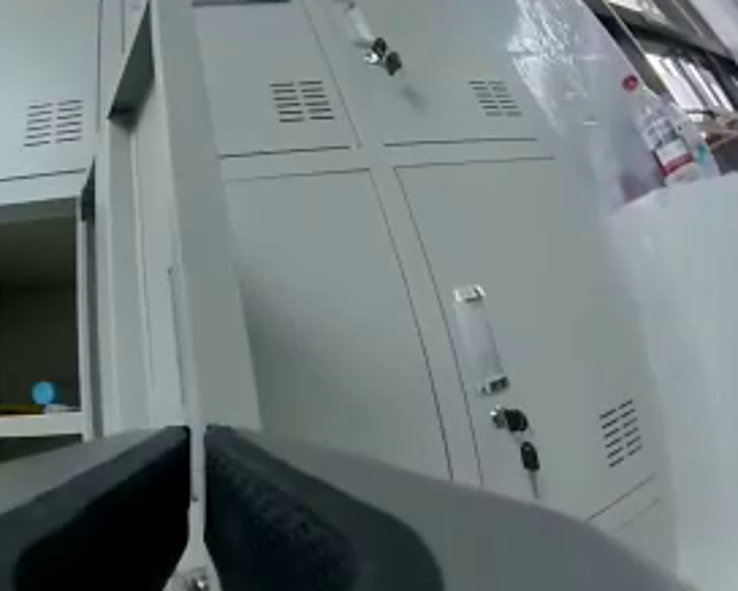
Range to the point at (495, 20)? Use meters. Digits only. 0.653
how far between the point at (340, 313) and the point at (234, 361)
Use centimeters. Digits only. 26.5
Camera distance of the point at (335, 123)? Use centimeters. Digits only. 44.7
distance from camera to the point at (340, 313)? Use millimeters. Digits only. 385
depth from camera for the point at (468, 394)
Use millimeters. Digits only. 414
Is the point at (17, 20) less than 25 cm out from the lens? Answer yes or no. No.
